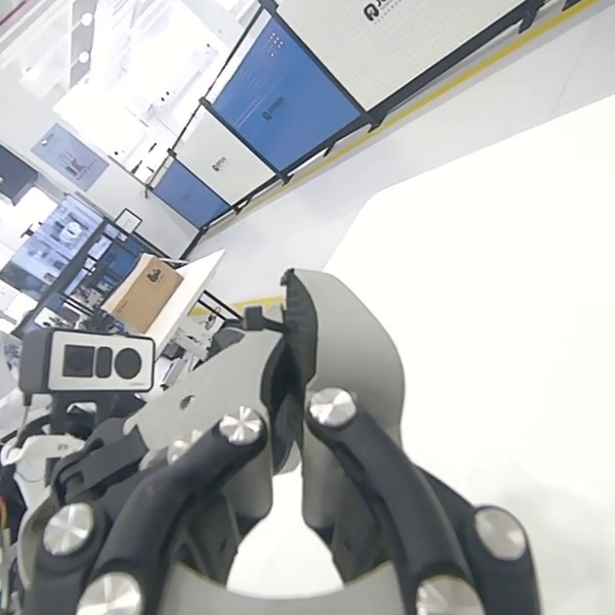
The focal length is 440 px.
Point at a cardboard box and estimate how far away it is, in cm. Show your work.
Location: (139, 299)
Edge pixels: (122, 322), (167, 264)
Size in the image = √((167 − 122)² + (322 − 264)²) = 73 px
True size ≈ 30.3 cm
Depth = focal length × true size / size in the image = 440 × 30.3 / 73 = 182.6 cm
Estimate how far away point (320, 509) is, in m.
0.091
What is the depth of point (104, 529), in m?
0.072
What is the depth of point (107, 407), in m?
0.241
